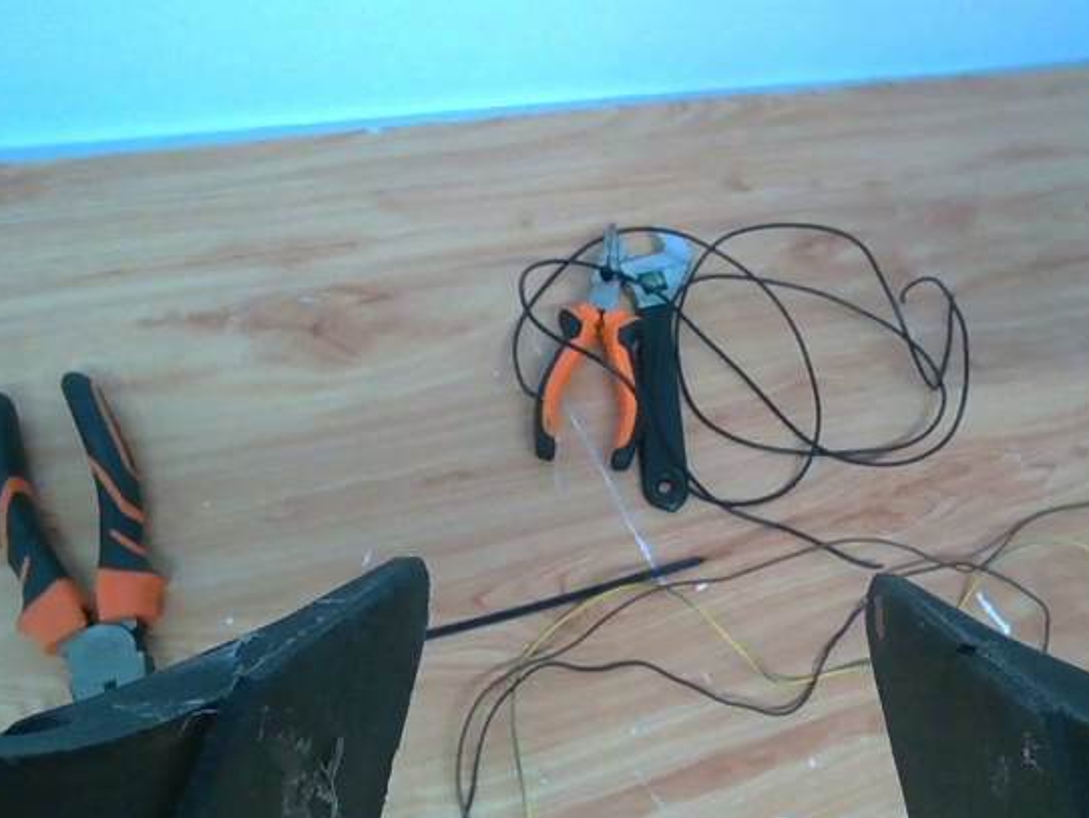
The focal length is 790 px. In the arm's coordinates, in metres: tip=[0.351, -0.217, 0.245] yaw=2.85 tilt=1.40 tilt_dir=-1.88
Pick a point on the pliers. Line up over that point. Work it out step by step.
Pliers: at (101, 646)
Where the gripper would land: (578, 785)
Error right in the image ≈ -0.203 m
Error up in the image ≈ 0.041 m
Image right, in the arm's axes = (cos(yaw), sin(yaw)) = (cos(2.85), sin(2.85)) = (-0.958, 0.287)
Image up, in the arm's axes = (-sin(yaw), cos(yaw)) = (-0.287, -0.958)
Move = error right * image right + error up * image up = -0.203 * (-0.958, 0.287) + 0.041 * (-0.287, -0.958) = (0.183, -0.098) m
Target = tip + move = (0.351, -0.217) + (0.183, -0.098) = (0.534, -0.315) m
Length of the move = sqrt(0.183^2 + (-0.098)^2) = 0.208 m
Lined up before moving (within 0.02 m)? 0.208 >= 0.02, so no
